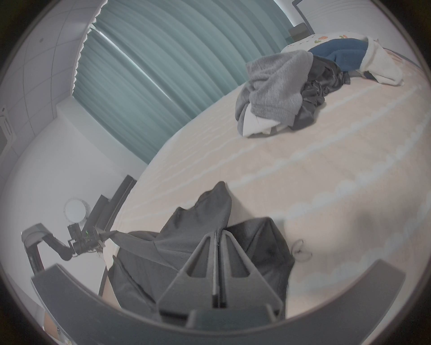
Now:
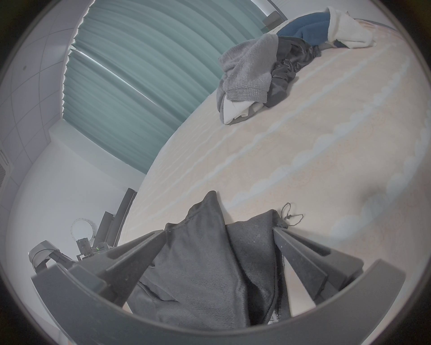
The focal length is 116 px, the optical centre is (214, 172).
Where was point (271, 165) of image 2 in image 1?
[290, 199]
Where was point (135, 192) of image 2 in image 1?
[134, 180]
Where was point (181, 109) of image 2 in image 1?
[193, 106]
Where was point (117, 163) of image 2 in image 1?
[120, 149]
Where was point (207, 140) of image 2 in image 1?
[220, 148]
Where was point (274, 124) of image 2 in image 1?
[297, 153]
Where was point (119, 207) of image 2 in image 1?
[116, 193]
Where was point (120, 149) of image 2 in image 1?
[125, 135]
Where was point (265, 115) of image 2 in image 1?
[289, 138]
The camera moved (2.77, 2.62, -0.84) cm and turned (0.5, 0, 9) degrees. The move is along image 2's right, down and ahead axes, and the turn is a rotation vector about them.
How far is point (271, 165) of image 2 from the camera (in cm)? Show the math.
Same point in image 1: (290, 199)
Lens distortion: too large to triangulate
Depth ≈ 13.2 cm
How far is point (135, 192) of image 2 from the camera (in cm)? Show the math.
Same point in image 1: (134, 180)
Lens distortion: too large to triangulate
Depth ≈ 207.2 cm
